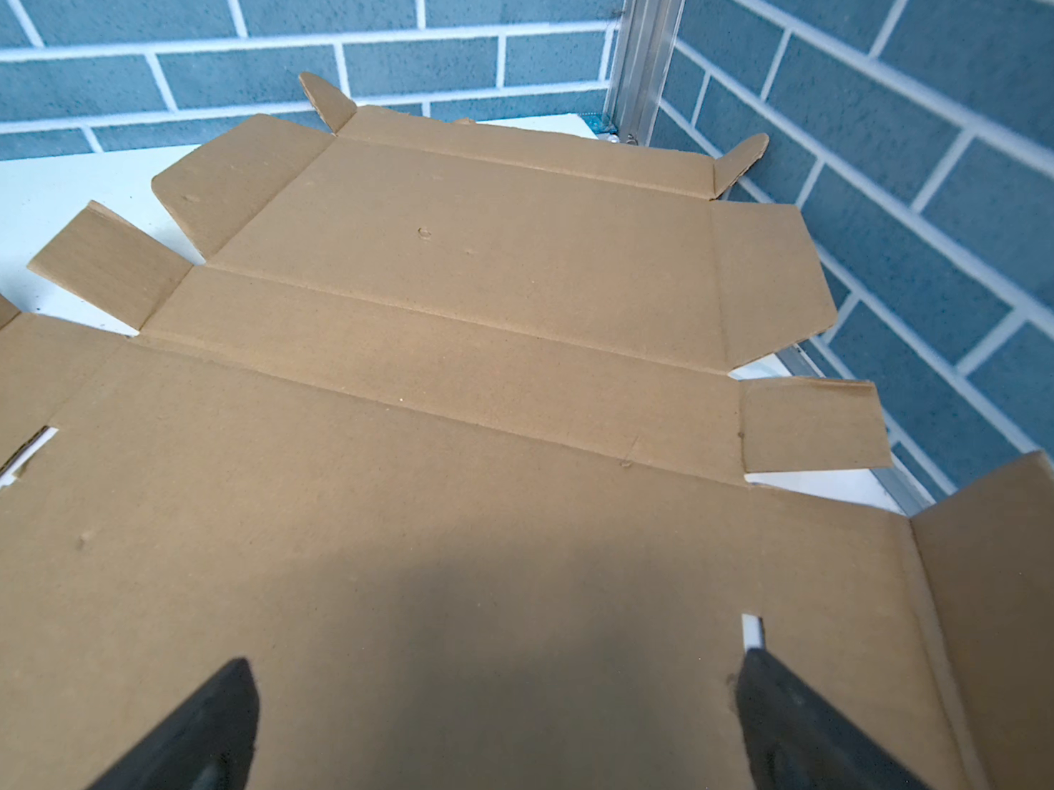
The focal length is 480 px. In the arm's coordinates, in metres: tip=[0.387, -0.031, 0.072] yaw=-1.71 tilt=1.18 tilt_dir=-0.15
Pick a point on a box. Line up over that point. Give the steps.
Box: pixel (394, 475)
Going straight down, the gripper lands at: (481, 736)
Gap right in the picture ≈ -0.034 m
Gap up in the picture ≈ 0.081 m
Picture right, in the arm's axes = (cos(yaw), sin(yaw)) = (cos(-1.71), sin(-1.71)) = (-0.139, -0.990)
Picture up, in the arm's axes = (-sin(yaw), cos(yaw)) = (0.990, -0.139)
Move = gap right × picture right + gap up × picture up = -0.034 × (-0.139, -0.990) + 0.081 × (0.990, -0.139) = (0.085, 0.022) m
Goal = tip + move = (0.387, -0.031) + (0.085, 0.022) = (0.472, -0.009) m
Length of the move = √(0.085² + 0.022²) = 0.088 m
Lined up before moving (within 0.02 m)? 0.088 ≥ 0.02, so no
